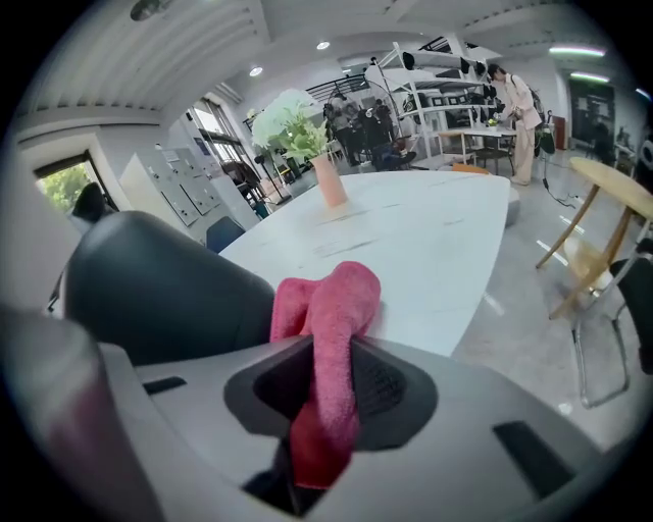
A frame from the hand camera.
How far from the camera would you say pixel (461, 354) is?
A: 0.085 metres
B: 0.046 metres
A
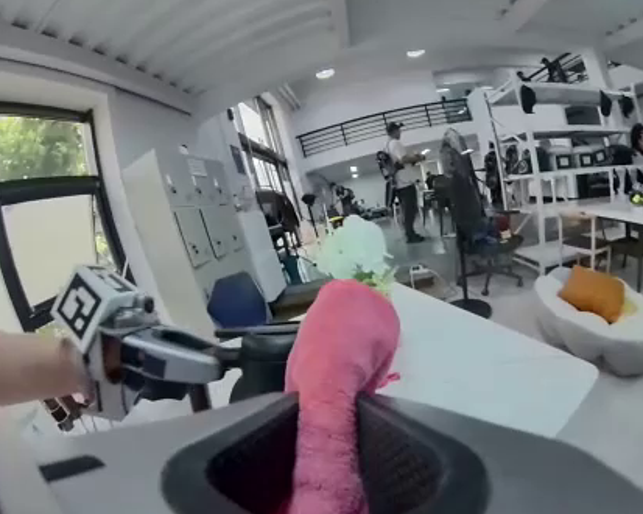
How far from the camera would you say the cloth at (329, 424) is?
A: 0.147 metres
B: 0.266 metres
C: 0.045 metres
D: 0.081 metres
D
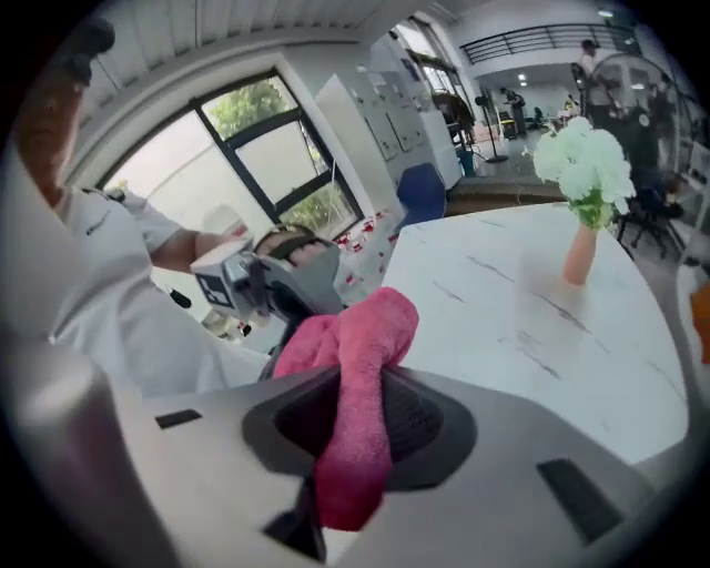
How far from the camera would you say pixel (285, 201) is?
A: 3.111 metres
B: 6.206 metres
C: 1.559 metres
C
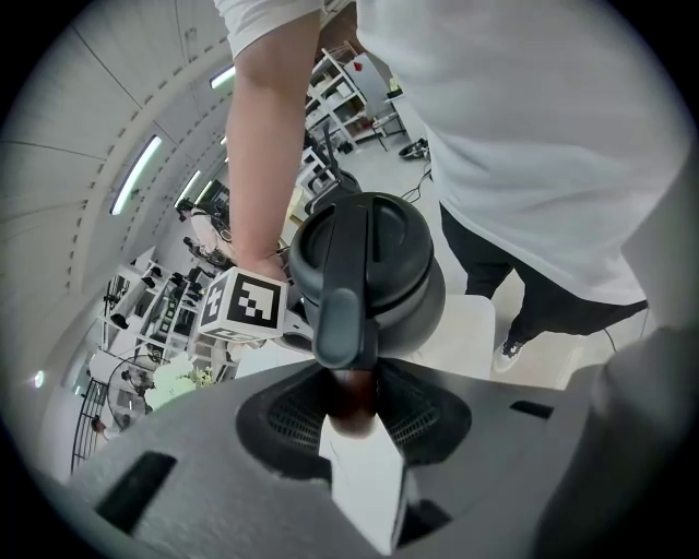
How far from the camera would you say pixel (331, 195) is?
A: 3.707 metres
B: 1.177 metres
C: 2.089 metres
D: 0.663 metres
B
